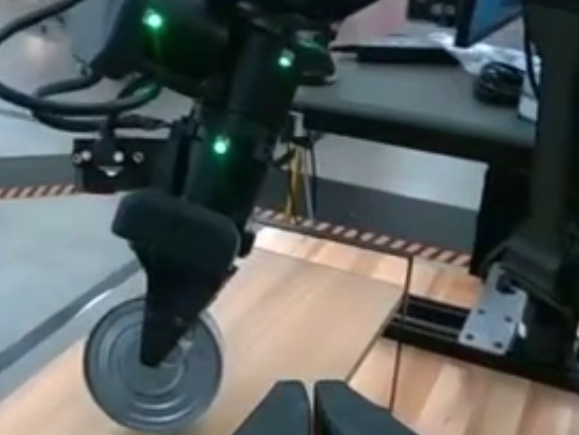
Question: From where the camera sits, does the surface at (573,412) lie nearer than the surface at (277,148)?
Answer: no

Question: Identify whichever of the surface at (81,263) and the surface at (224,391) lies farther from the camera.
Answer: That would be the surface at (81,263).

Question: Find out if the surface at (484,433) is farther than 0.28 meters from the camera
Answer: yes

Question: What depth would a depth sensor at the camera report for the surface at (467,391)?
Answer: It's 0.703 meters away.

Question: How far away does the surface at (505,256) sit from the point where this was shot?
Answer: Estimated at 0.710 meters.

